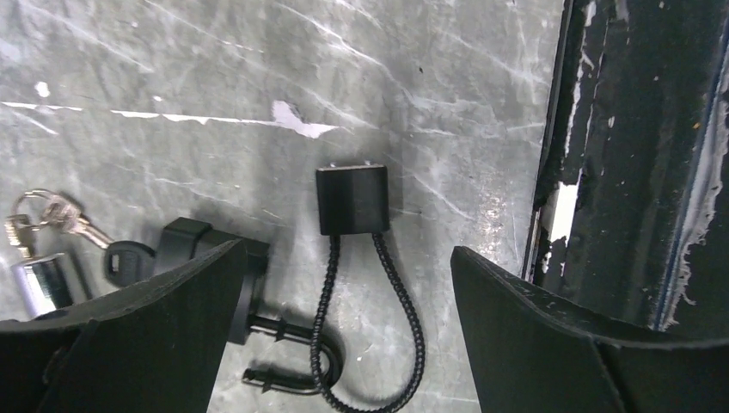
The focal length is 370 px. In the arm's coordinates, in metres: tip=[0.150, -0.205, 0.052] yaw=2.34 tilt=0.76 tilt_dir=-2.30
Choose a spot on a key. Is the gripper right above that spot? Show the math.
Key: pixel (127, 262)
Where the gripper would land: (354, 239)
Error right in the picture: about -0.113 m
Error up in the picture: about -0.015 m
Picture right, in the arm's axes = (cos(yaw), sin(yaw)) = (cos(2.34), sin(2.34)) = (-0.696, 0.718)
Picture up, in the arm's axes = (-sin(yaw), cos(yaw)) = (-0.718, -0.696)
Move = error right * picture right + error up * picture up = -0.113 * (-0.696, 0.718) + (-0.015) * (-0.718, -0.696) = (0.089, -0.071) m
Target = tip + move = (0.150, -0.205) + (0.089, -0.071) = (0.239, -0.276) m
Length of the move = sqrt(0.089^2 + (-0.071)^2) = 0.114 m
Lined up (within 0.02 m)? 0.114 >= 0.02, so no
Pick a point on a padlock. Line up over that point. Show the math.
Padlock: pixel (46, 275)
Where the gripper would land: (354, 239)
Error right in the picture: about -0.157 m
Error up in the picture: about -0.022 m
Picture right, in the arm's axes = (cos(yaw), sin(yaw)) = (cos(2.34), sin(2.34)) = (-0.696, 0.718)
Picture up, in the arm's axes = (-sin(yaw), cos(yaw)) = (-0.718, -0.696)
Move = error right * picture right + error up * picture up = -0.157 * (-0.696, 0.718) + (-0.022) * (-0.718, -0.696) = (0.125, -0.097) m
Target = tip + move = (0.150, -0.205) + (0.125, -0.097) = (0.275, -0.302) m
Length of the move = sqrt(0.125^2 + (-0.097)^2) = 0.158 m
Already lined up (within 0.02 m)? 0.158 >= 0.02, so no
